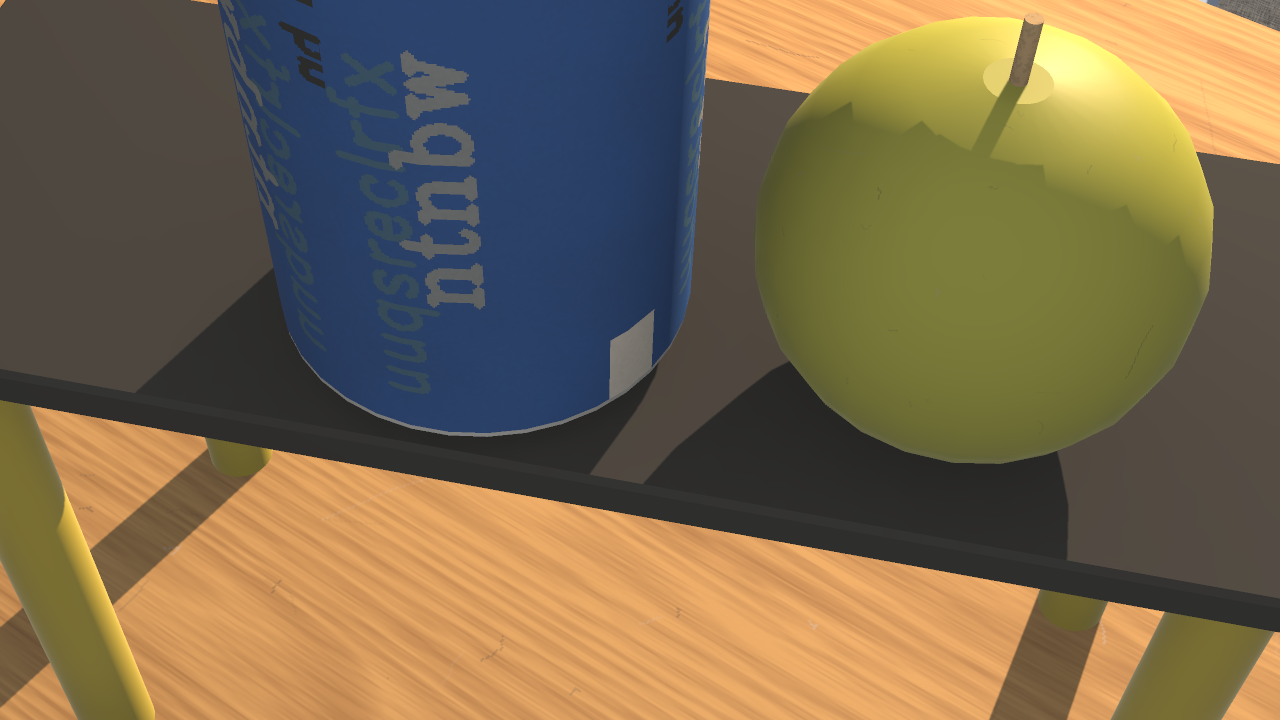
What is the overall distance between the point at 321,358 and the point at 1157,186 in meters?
0.12

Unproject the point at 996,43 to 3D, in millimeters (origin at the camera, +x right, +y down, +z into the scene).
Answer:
(48, -43, 223)

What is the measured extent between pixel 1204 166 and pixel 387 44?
0.547 feet

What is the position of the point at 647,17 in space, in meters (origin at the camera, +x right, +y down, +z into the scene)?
(0.001, -0.042, 0.200)

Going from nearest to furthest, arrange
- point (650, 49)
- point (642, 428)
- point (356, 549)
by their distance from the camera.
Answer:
point (650, 49) → point (642, 428) → point (356, 549)

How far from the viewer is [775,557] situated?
1.314 ft

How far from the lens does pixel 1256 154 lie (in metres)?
0.50

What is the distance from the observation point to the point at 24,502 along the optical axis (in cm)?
29.4

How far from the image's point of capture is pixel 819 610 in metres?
0.39

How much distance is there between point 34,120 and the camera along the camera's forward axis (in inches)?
11.62

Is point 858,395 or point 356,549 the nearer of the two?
point 858,395

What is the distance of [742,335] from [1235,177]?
9.8cm

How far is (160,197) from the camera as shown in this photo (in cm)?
28.3

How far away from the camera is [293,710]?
1.216 feet

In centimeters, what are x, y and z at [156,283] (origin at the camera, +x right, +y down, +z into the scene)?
(-7.9, -1.3, 27.0)

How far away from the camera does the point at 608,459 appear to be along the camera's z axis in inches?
9.80

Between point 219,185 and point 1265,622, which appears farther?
point 219,185

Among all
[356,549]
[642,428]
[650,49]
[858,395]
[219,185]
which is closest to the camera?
[650,49]

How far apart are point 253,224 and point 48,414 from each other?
0.17 m

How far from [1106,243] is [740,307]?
7.5cm

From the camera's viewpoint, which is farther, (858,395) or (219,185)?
(219,185)

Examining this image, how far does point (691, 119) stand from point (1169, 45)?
1.163ft

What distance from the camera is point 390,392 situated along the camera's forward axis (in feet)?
0.79
